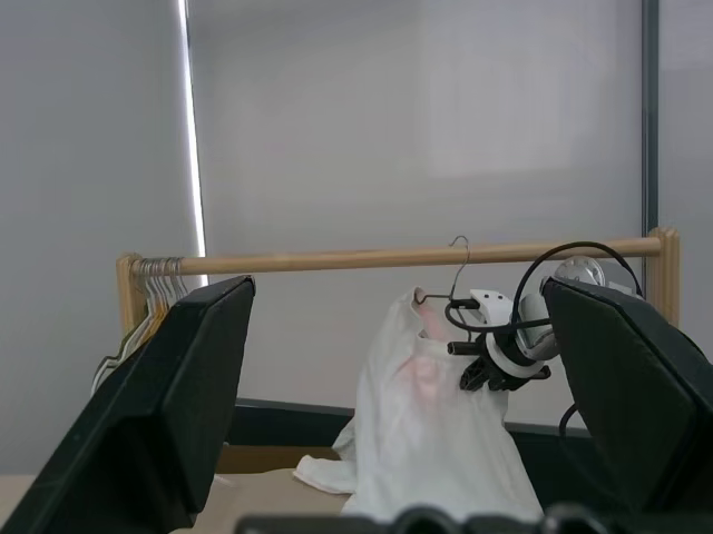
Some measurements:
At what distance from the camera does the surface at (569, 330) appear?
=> Around 9.7 centimeters.
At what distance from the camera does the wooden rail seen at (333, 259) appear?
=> Around 73.4 centimeters.
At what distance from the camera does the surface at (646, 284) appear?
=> Around 64.2 centimeters.
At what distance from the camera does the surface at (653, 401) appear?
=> Around 6.8 centimeters.
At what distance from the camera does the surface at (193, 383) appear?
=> Around 6.9 centimeters.
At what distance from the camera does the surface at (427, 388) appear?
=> Around 58.2 centimeters.
